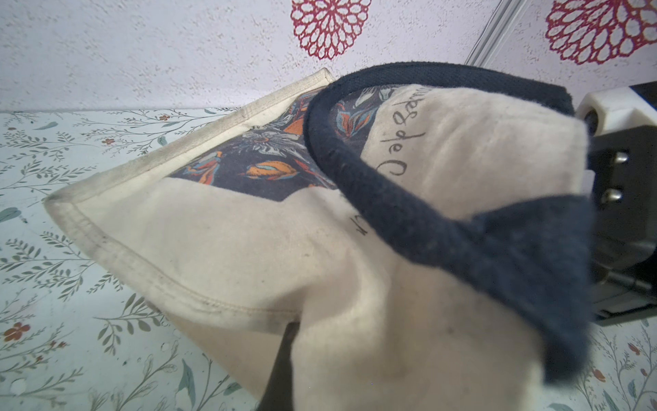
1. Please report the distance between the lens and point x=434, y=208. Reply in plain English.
The depth is 6.8 centimeters.
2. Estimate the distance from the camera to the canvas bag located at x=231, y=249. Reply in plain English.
The canvas bag located at x=231, y=249 sits about 8.8 centimeters away.
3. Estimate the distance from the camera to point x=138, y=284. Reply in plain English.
Approximately 8.6 centimeters.
